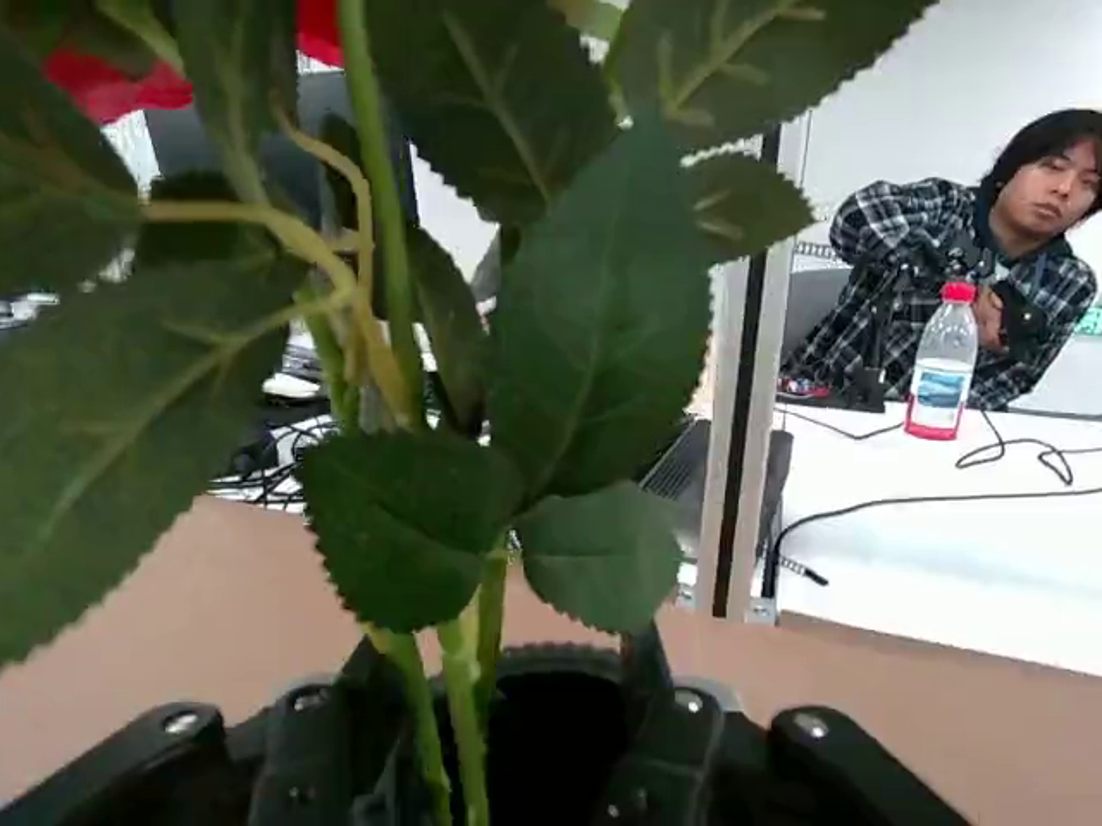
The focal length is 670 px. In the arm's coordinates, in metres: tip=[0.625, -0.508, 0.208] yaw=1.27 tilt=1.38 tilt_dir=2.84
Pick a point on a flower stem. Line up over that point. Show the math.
Flower stem: at (369, 145)
Spot straight below the gripper: (518, 721)
Offset right in the image ~ -0.018 m
Offset up in the image ~ -0.033 m, ignoring height (the point only appears above the landing spot because of the viewpoint)
Image right, in the arm's axes = (cos(yaw), sin(yaw)) = (cos(1.27), sin(1.27)) = (0.296, 0.955)
Image up, in the arm's axes = (-sin(yaw), cos(yaw)) = (-0.955, 0.296)
Move = offset right * image right + offset up * image up = -0.018 * (0.296, 0.955) + (-0.033) * (-0.955, 0.296) = (0.026, -0.027) m
Goal = tip + move = (0.625, -0.508) + (0.026, -0.027) = (0.651, -0.535) m
Length of the move = sqrt(0.026**2 + (-0.027)**2) = 0.037 m
Lined up already (within 0.02 m)? 0.037 >= 0.02, so no
